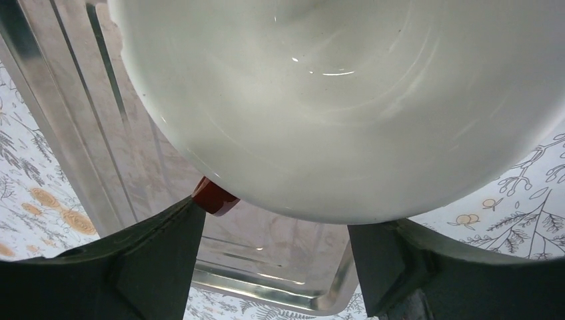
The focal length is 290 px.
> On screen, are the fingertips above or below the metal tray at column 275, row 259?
above
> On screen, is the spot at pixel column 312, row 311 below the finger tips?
yes
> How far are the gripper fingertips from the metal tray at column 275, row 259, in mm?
approx 142 mm
